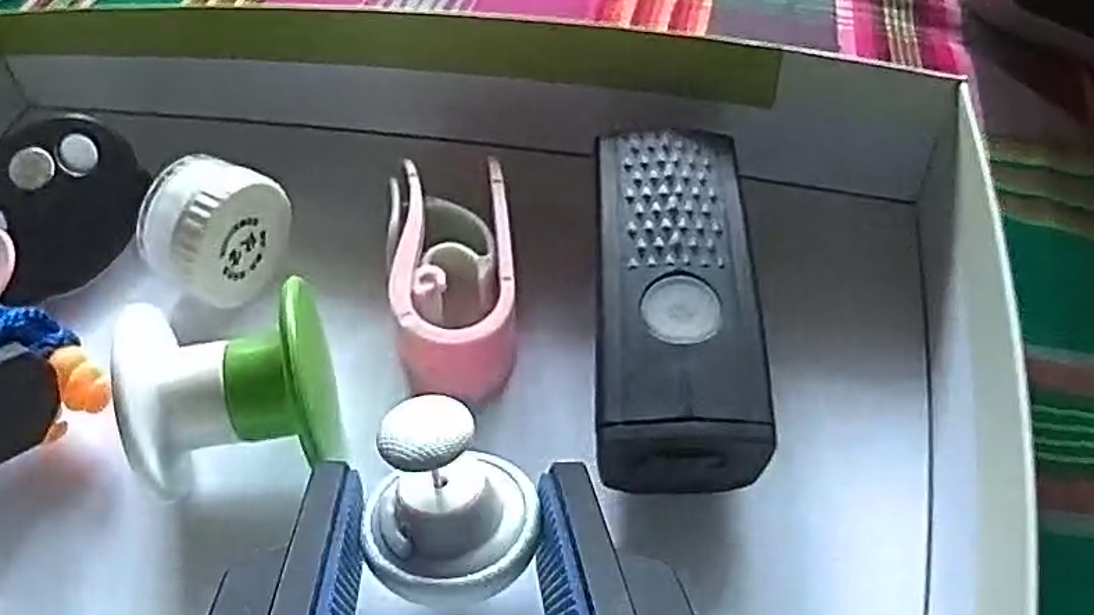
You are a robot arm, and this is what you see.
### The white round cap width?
Roughly 3.0 centimetres.

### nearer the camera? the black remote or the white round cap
The black remote.

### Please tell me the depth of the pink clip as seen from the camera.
Roughly 15.0 centimetres.

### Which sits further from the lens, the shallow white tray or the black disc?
The black disc.

